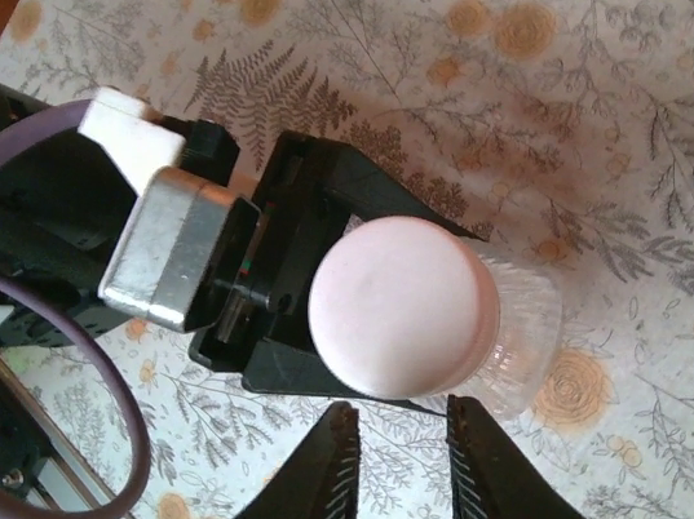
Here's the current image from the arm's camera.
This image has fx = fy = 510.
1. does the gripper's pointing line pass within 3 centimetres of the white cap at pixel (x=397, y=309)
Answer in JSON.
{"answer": true}
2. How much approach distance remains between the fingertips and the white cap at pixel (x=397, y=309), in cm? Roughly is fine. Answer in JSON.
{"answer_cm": 2}
